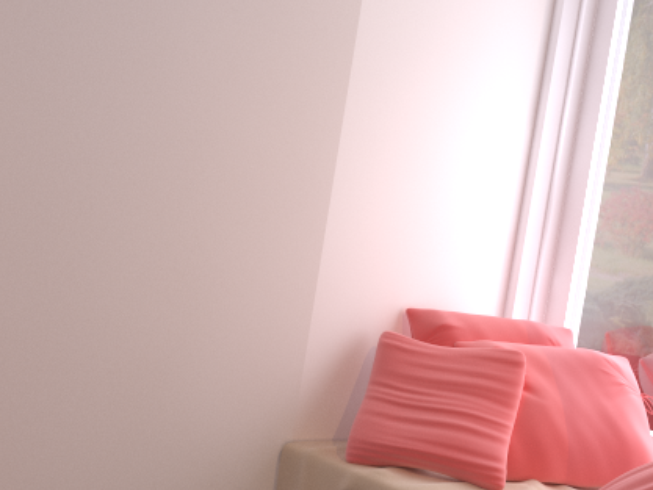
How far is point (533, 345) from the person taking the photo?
3145 mm

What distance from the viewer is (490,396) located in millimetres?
2935

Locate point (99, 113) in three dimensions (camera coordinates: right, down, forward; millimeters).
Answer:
(-446, -259, 2764)

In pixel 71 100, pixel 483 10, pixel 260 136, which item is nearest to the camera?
pixel 71 100

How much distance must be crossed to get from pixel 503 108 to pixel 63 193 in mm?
1108

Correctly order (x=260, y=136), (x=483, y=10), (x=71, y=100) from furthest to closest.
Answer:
(x=483, y=10) > (x=260, y=136) > (x=71, y=100)

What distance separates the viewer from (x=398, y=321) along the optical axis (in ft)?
10.4

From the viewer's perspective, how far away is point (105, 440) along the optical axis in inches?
112

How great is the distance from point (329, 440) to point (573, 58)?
3.64ft

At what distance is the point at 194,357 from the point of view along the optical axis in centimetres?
292

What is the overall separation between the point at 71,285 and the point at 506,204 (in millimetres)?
1115

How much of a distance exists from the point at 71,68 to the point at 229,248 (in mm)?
494

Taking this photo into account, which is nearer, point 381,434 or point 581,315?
point 381,434

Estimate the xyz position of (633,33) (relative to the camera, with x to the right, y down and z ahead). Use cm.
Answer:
(74, -51, 331)

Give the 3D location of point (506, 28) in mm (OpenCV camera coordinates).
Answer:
(427, -512, 3269)

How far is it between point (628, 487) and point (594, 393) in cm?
56

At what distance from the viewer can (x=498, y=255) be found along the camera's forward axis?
11.0 ft

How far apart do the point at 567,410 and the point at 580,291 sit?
0.47 metres

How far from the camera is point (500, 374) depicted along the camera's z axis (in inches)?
117

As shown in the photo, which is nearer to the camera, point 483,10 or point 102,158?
point 102,158

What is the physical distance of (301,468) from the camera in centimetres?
296

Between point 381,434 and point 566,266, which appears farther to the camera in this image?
point 566,266

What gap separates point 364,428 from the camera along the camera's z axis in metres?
2.91
